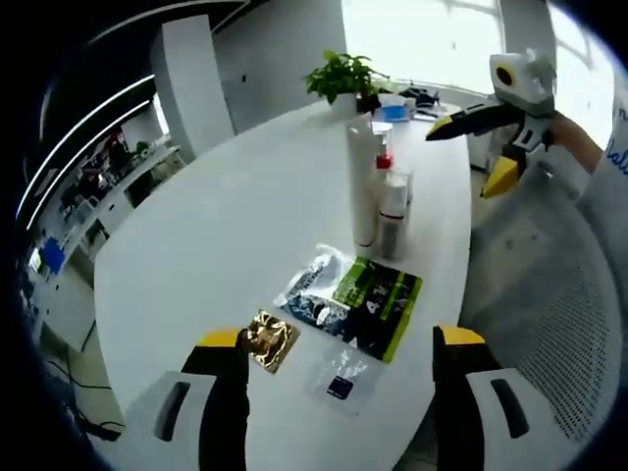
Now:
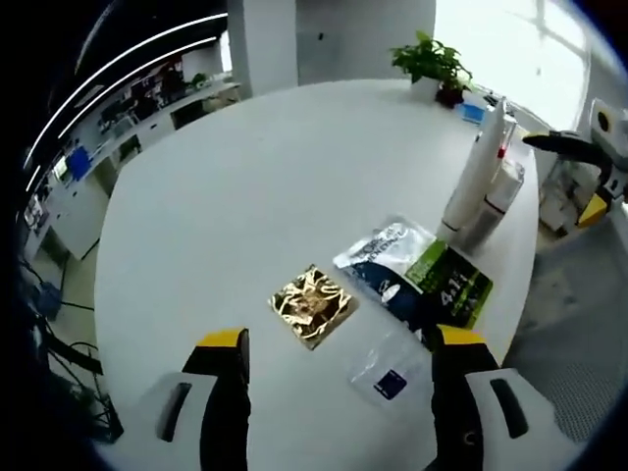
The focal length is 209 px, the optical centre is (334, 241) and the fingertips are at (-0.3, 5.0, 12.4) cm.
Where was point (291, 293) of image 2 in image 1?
[250, 335]
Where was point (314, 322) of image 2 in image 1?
[270, 353]
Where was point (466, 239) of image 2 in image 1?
[383, 250]
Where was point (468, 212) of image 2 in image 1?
[370, 227]
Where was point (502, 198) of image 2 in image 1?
[395, 205]
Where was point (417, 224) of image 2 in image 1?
[337, 250]
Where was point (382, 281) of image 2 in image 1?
[314, 307]
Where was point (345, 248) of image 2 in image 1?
[282, 289]
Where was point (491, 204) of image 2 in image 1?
[385, 215]
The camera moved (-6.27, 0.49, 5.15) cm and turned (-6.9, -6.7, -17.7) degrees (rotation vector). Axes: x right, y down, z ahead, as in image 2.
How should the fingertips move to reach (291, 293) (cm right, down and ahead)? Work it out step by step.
Same point in image 1: (250, 335)
Lens distortion: too large to triangulate
Estimated depth ≈ 19.7 cm
Right of the camera ≈ -4.2 cm
Down from the camera ≈ 5.1 cm
From the fingertips = (right, down, depth) - fingertips = (-4.2, 5.1, 19.7) - (-0.3, 5.0, 12.4) = (-3.9, 0.1, 7.3) cm
Would the fingertips close on that exact spot? no
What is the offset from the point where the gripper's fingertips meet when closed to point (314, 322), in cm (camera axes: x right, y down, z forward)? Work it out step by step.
Same point in image 1: (270, 353)
Lens distortion: too large to triangulate
Estimated depth ≈ 18.0 cm
Right of the camera ≈ -1.8 cm
Down from the camera ≈ 7.4 cm
From the fingertips = (right, down, depth) - fingertips = (-1.8, 7.4, 18.0) - (-0.3, 5.0, 12.4) = (-1.5, 2.4, 5.6) cm
Would the fingertips close on that exact spot? no
